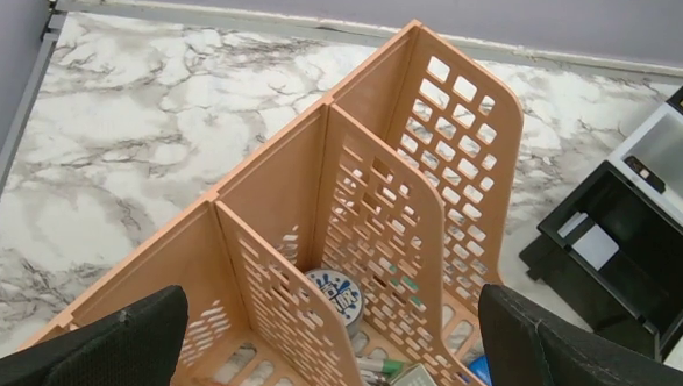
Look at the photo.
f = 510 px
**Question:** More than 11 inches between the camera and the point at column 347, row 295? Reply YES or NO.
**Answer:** YES

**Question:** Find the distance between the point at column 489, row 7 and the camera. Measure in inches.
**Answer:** Estimated at 25.1 inches.

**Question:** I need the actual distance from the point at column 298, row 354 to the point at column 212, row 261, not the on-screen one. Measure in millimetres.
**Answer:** Approximately 140 millimetres.

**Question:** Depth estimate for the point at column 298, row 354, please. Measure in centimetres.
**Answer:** Roughly 39.4 centimetres from the viewpoint.

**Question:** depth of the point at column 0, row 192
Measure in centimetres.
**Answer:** About 53.1 centimetres.

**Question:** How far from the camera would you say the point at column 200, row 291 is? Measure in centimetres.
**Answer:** That's 31.0 centimetres.

